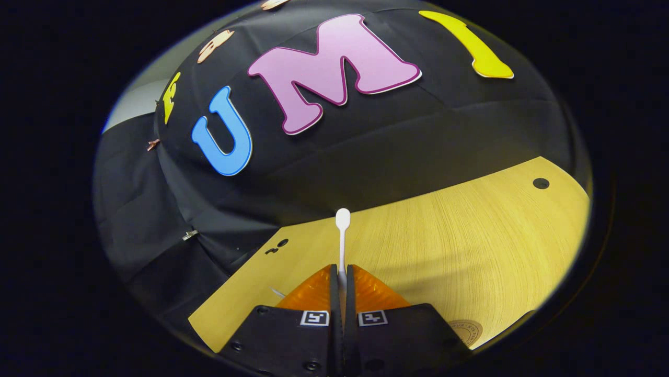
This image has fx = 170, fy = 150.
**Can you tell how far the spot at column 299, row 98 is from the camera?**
0.339 metres

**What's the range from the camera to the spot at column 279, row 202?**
0.579 metres

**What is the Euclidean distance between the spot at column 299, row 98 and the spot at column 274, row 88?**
0.082 metres

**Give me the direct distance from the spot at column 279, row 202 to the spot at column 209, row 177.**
0.360 metres

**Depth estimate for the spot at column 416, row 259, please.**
0.254 metres

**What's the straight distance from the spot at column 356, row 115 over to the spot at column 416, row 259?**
0.364 metres

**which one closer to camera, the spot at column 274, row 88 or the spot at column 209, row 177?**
the spot at column 274, row 88

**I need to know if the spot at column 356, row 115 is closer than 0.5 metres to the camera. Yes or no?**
yes

